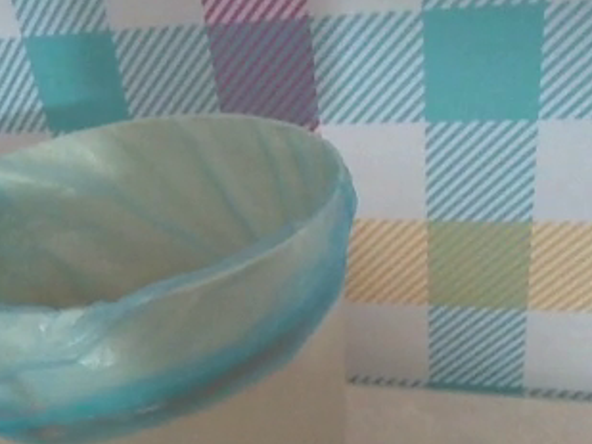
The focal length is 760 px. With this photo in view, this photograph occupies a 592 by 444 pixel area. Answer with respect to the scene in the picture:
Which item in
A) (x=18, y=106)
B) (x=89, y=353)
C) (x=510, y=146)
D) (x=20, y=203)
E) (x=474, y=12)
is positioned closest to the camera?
(x=89, y=353)

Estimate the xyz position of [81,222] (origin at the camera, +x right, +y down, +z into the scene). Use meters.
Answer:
(-0.153, 0.001, 0.537)

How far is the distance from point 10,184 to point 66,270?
0.071 metres

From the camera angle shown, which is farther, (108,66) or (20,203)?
(108,66)

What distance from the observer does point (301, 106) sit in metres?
0.643

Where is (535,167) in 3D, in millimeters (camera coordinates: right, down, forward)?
(192, -43, 616)

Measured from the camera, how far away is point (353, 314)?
72.4 centimetres

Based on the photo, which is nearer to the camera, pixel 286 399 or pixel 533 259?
pixel 286 399

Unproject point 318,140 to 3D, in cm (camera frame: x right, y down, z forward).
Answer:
(1.4, -4.9, 47.4)

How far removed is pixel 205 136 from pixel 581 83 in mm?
283

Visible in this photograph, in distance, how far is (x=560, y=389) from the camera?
0.701 metres

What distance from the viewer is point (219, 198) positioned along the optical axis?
0.551m

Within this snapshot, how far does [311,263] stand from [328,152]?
11.2 centimetres

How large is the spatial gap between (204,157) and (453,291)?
0.897 ft

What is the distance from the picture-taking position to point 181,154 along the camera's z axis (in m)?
0.548

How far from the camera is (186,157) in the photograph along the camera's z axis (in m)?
0.548

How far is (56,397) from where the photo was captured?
33.5 cm

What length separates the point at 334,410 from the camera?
1.488 ft

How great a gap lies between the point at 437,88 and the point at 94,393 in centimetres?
38.6

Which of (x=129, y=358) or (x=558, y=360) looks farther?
(x=558, y=360)

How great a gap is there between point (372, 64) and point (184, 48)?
0.158 meters

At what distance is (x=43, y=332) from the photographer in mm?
320

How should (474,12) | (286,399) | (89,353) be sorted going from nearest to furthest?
(89,353) < (286,399) < (474,12)
